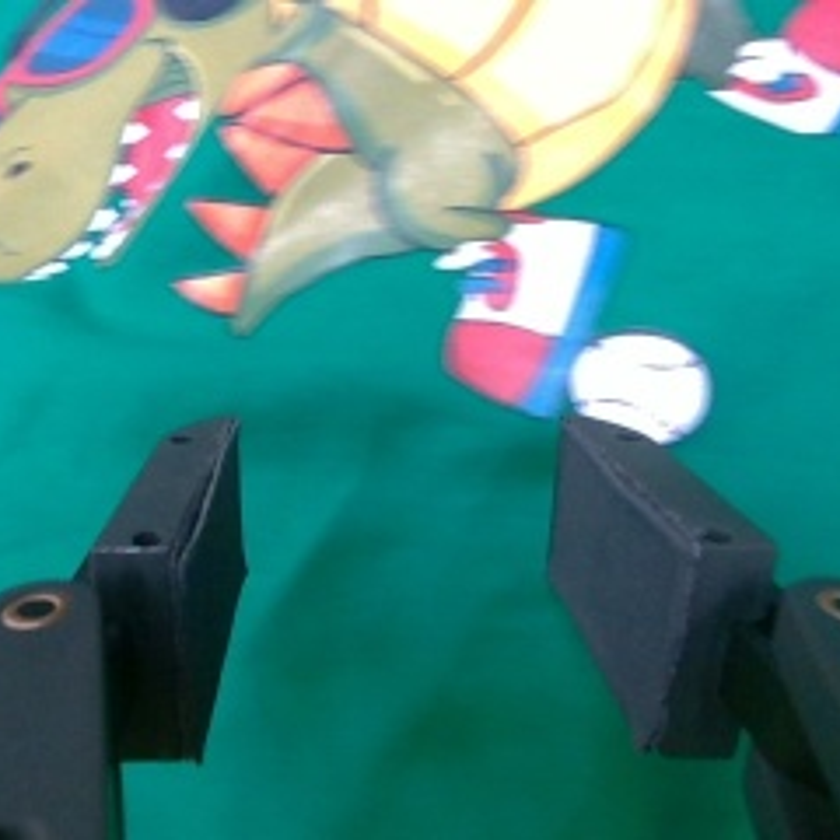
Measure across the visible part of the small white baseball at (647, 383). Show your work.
Actual size ≈ 1.8 cm
Endpoints: (578, 358), (710, 406)
Size in the image = √((710 - 578)² + (406 - 358)²) = 140 px
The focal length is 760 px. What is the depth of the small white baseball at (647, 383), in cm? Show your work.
Depth = focal length · actual size / size in the image = 760 · 1.8 / 140 = 9.8 cm
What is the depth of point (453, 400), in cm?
11.0
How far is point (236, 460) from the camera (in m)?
0.100
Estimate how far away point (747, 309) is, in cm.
11.5
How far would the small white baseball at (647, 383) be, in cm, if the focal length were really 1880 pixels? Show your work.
Depth = focal length · actual size / size in the image = 1880 · 1.8 / 140 = 24.2 cm
